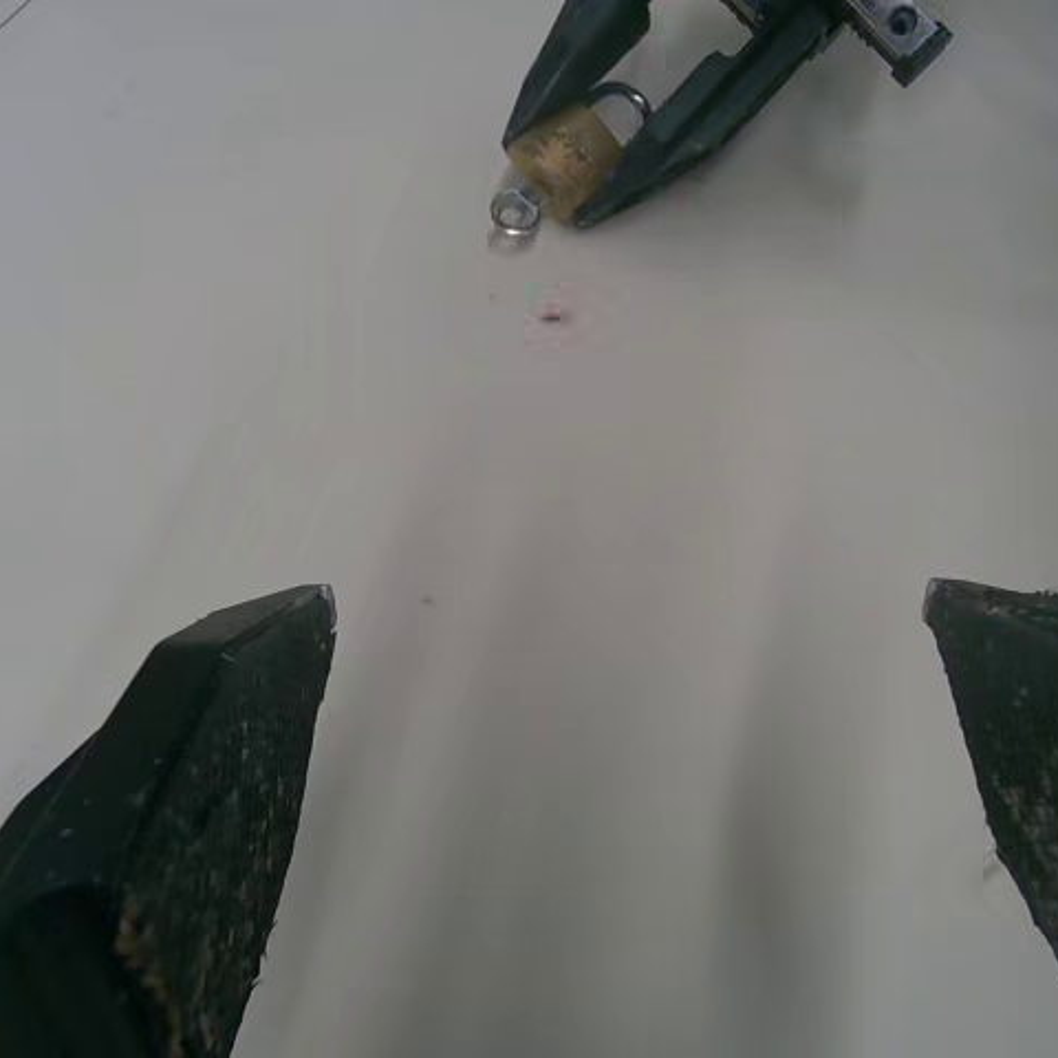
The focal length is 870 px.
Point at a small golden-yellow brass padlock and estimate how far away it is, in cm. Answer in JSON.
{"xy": [567, 155], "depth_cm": 21.7}
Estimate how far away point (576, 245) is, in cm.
22.3
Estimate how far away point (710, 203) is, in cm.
22.9
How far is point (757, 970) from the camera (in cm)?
14.6
